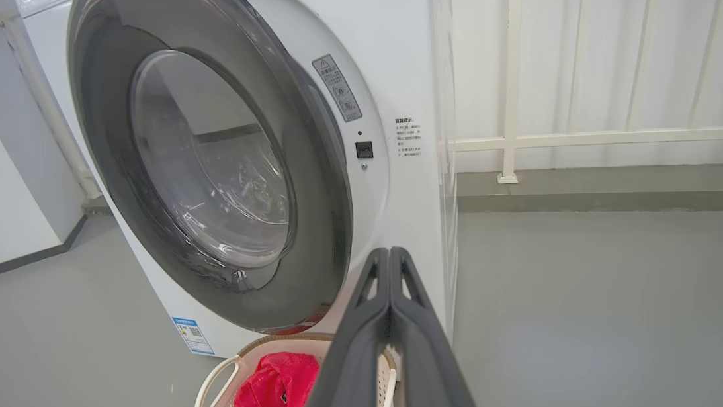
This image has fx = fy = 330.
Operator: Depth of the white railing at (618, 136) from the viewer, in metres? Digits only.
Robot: 1.006
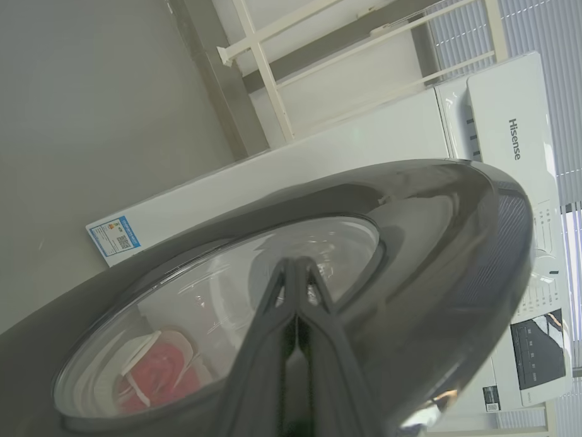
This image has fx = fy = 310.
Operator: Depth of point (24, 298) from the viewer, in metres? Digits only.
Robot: 0.529
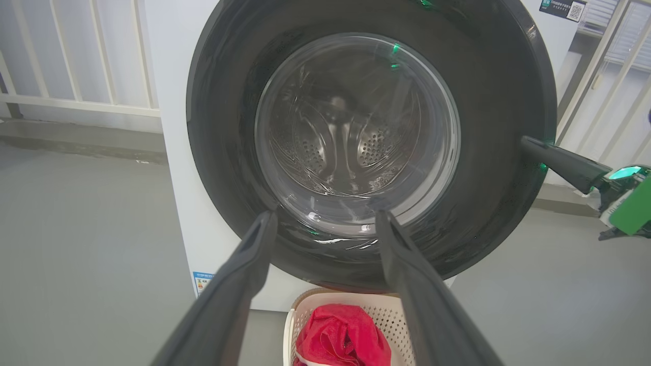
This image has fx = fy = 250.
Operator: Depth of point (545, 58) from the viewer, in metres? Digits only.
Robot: 0.246
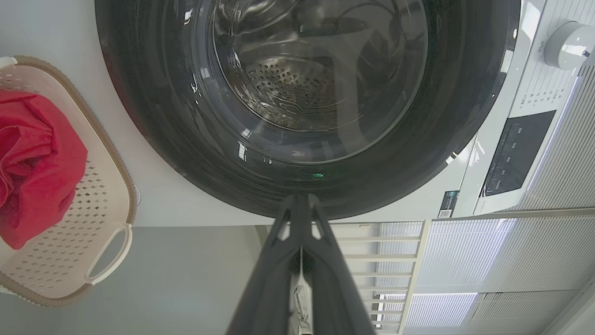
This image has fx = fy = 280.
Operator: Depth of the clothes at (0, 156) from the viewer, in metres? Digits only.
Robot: 0.295
